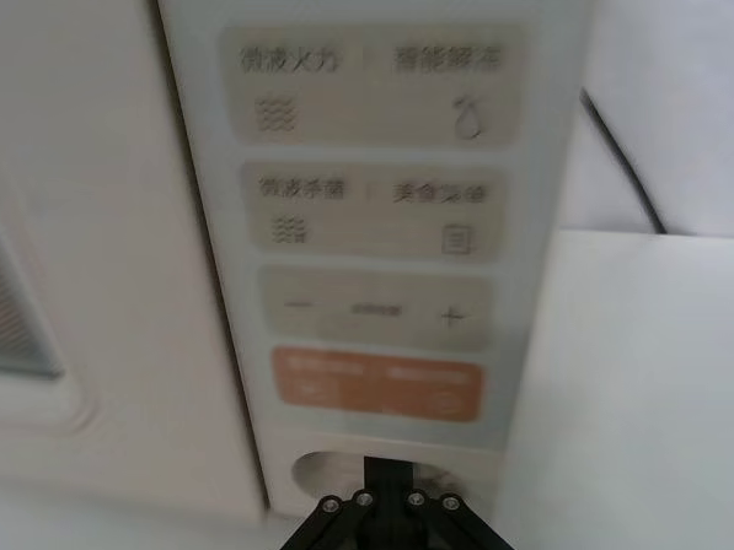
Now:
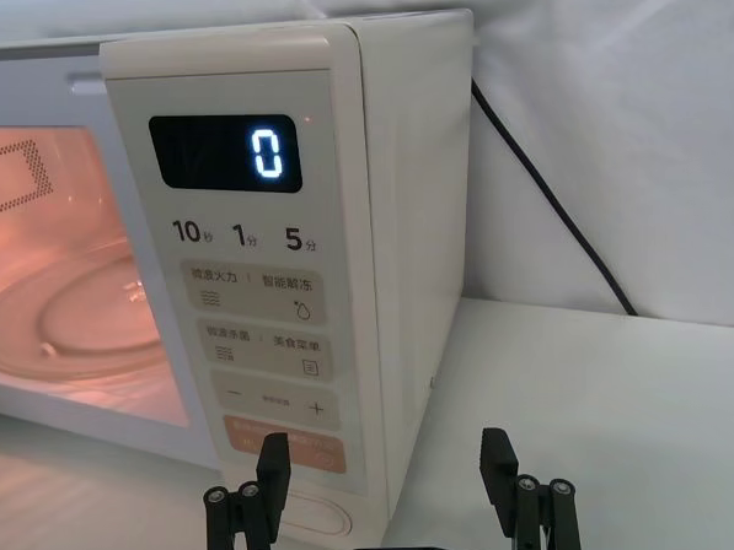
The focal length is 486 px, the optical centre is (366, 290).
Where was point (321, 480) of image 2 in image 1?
[430, 436]
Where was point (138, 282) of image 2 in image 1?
hidden
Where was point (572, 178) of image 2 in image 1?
[614, 69]
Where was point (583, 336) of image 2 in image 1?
[621, 258]
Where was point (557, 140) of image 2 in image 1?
[602, 19]
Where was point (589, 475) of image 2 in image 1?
[692, 405]
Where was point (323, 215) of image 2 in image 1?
out of view
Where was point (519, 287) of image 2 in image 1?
hidden
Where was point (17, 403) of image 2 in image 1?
out of view
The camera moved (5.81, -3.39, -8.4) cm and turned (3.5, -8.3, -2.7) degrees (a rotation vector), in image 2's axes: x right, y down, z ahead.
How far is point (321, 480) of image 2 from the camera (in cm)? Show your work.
Same point in image 1: (430, 436)
Lens distortion: small
Corrected for the turn = (430, 436) rotated by (-3.5, 8.3, 2.7) degrees = (498, 479)
Disparity in x = 498 - 321 = 177 px
Pixels from centre = 498 - 366 = 132 px
Depth = (focal length * move right - pixels from centre * move ahead) / disparity = (486 * 5.81 - 132 * (-8.4)) / 177 = (2823.66 - (-1108.8)) / 177 = 3932.46 / 177 = 22.2 cm
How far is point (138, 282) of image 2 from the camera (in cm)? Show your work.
Same point in image 1: hidden, so can't triangulate
Estimated depth: about 44.4 cm
